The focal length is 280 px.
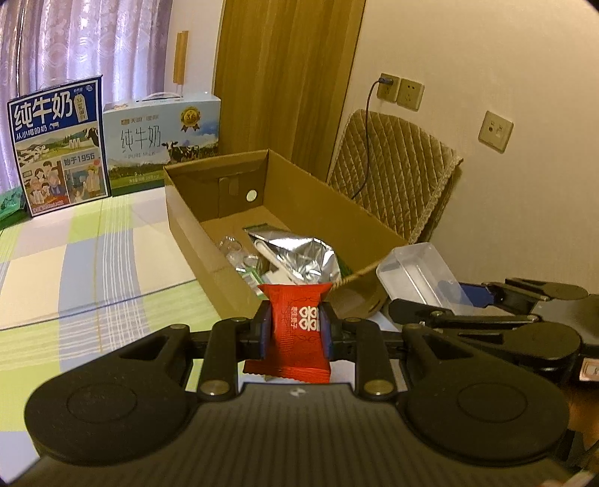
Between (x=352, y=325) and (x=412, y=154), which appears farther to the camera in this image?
(x=412, y=154)

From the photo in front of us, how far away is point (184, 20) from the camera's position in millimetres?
781

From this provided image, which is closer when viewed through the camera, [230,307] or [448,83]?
[230,307]

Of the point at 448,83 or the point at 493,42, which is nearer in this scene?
the point at 493,42

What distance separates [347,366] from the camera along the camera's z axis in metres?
0.32

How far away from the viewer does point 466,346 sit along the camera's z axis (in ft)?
0.24

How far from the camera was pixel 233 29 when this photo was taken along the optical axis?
1.892 feet

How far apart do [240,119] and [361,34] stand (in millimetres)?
544

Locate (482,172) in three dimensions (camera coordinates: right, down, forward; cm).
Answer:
(50.1, -18.1, 62.7)

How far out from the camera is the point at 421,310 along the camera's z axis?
0.17 m

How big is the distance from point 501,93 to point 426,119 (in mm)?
256

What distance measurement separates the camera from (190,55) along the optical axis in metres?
0.77

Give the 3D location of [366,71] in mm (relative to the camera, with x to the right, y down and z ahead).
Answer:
(239, -582, 825)

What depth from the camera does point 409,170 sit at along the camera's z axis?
0.75m

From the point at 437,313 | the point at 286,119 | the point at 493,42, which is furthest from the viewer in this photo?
the point at 286,119

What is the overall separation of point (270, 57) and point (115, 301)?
0.73m

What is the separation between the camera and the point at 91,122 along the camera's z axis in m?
0.42

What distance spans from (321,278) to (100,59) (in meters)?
1.47

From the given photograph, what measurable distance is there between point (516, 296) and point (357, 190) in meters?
0.78

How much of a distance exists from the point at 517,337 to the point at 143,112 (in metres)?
0.65

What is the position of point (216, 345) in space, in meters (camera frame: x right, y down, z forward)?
(-0.025, 0.033, 0.081)

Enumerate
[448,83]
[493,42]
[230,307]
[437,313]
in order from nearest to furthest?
[437,313] → [230,307] → [493,42] → [448,83]

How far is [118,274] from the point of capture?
0.38 metres
